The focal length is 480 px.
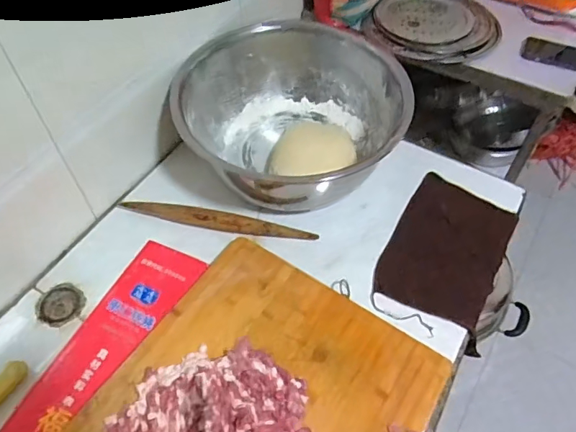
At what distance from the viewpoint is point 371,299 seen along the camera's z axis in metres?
0.744

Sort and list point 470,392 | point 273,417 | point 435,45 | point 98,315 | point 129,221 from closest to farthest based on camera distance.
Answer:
point 273,417 → point 98,315 → point 129,221 → point 435,45 → point 470,392

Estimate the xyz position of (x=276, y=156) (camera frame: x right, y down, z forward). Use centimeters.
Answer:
(-2.0, -10.7, 87.5)

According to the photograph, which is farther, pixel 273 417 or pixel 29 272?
pixel 29 272

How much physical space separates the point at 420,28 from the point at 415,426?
0.844 meters

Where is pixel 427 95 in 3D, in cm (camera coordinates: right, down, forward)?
(42.6, -36.9, 148.2)

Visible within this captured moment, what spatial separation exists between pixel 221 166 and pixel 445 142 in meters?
0.901

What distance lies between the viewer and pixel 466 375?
1.395 meters

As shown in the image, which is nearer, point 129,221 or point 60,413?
point 60,413

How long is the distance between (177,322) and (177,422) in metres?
0.136

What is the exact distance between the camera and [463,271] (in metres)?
0.771

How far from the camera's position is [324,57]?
95.1cm

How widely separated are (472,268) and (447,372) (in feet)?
0.620

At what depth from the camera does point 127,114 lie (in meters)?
0.839

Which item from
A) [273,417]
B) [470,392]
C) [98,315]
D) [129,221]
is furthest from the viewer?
[470,392]

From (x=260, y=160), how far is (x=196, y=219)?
190 millimetres

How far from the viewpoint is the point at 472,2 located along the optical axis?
1.159m

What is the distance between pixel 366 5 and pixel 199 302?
0.784m

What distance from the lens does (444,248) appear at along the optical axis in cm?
78.8

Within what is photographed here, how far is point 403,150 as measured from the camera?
0.947 metres

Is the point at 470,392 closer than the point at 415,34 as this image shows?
No

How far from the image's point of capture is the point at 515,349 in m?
1.440

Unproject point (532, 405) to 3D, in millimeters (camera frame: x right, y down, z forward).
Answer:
(677, 523, 1342)
